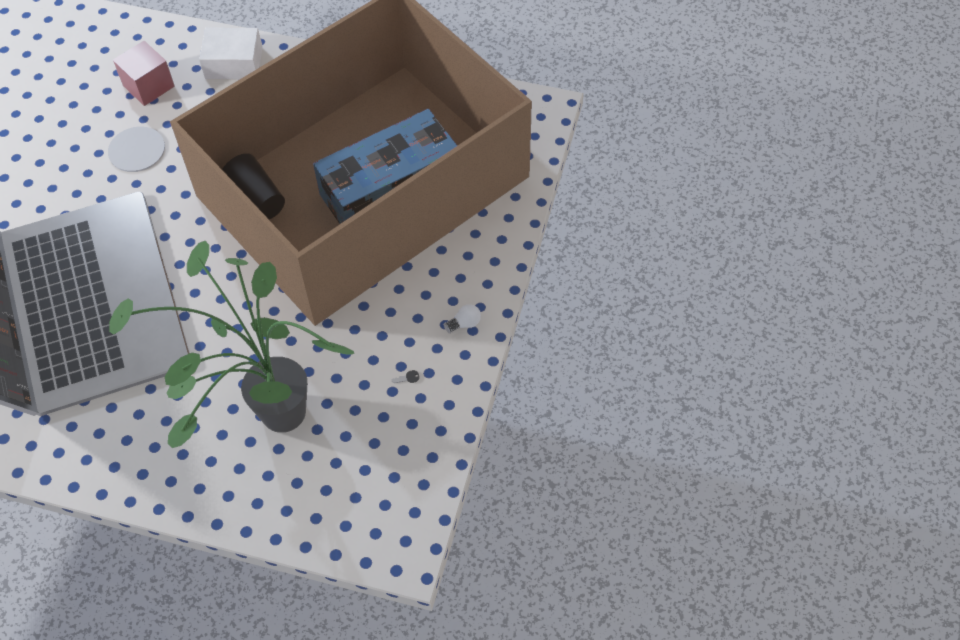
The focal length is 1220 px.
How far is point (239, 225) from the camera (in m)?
1.717
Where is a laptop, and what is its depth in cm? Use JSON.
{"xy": [77, 303], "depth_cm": 172.0}
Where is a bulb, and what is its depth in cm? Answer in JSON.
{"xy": [464, 318], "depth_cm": 168.2}
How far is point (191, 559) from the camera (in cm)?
221.2
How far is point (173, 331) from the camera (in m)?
1.695
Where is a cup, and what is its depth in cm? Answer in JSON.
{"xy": [255, 184], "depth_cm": 176.1}
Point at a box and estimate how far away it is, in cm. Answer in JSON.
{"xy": [379, 163], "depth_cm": 175.7}
